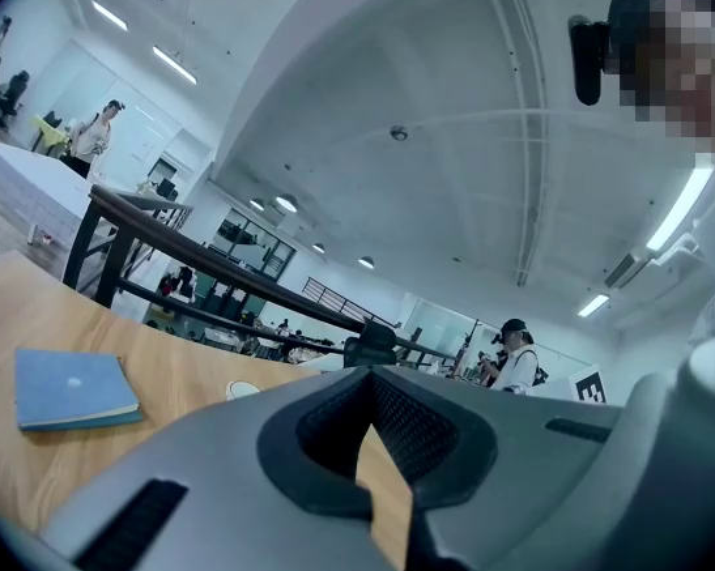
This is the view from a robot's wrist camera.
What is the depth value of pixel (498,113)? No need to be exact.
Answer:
132 centimetres
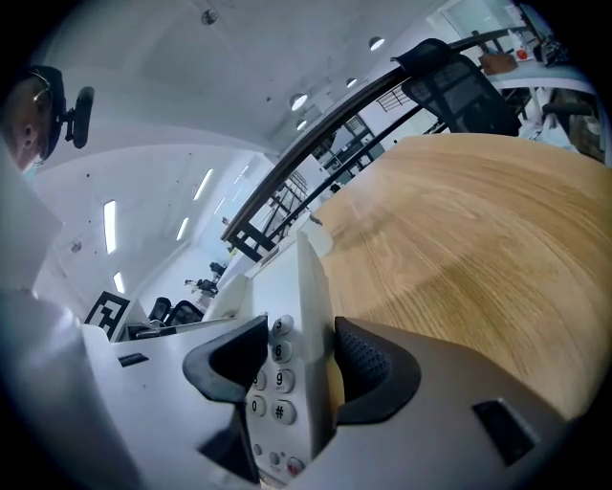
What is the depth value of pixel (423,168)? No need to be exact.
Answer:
24 centimetres
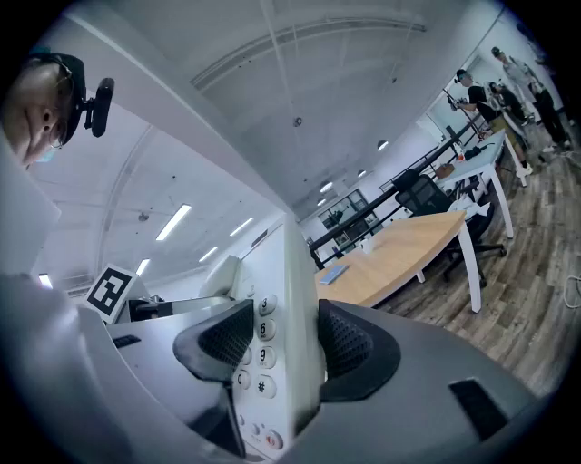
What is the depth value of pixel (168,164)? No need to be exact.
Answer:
184 centimetres
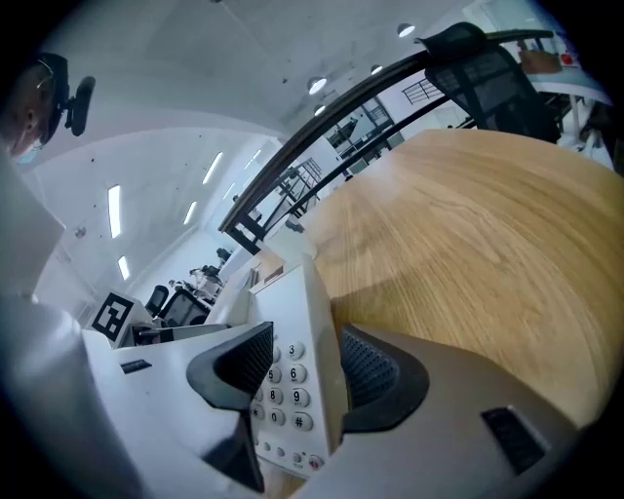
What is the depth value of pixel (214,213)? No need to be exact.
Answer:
466 centimetres
